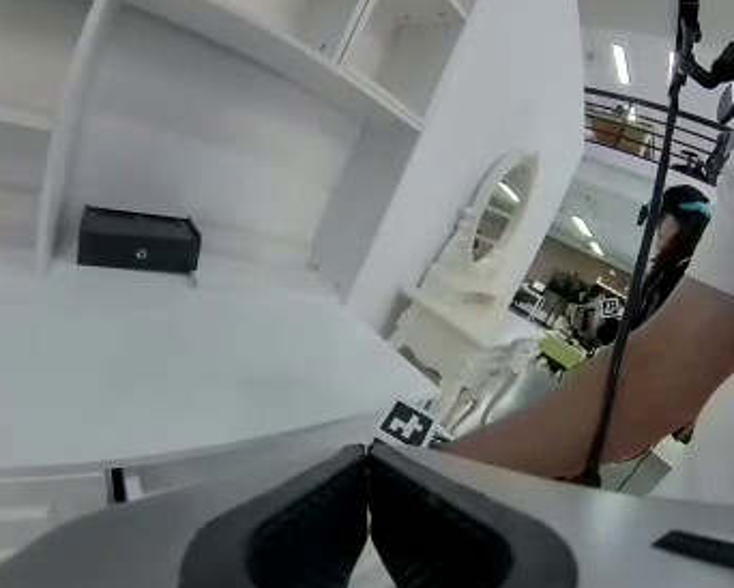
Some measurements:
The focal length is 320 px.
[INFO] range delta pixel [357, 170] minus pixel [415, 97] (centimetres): 15.4
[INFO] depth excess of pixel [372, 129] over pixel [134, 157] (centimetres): 27.4
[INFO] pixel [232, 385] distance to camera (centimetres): 40.8
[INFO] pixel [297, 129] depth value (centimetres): 74.6
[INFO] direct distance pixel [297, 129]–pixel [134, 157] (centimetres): 38.4
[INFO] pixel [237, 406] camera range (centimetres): 37.9
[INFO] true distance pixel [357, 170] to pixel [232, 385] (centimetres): 66.7
